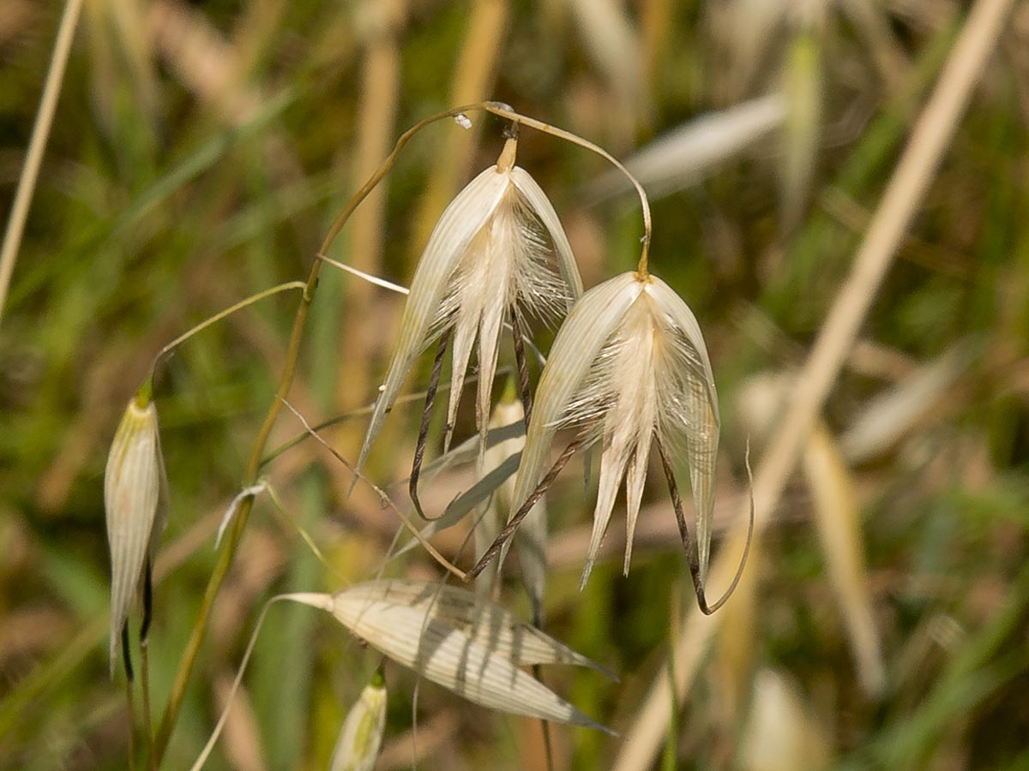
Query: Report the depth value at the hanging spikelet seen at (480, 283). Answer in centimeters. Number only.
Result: 11.5
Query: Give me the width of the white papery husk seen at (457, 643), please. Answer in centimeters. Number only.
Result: 0.7
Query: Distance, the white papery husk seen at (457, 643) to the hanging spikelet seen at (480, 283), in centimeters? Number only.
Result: 3.1
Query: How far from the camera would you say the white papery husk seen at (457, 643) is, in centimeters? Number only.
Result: 12.9
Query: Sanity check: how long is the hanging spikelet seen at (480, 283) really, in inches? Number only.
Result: 0.9
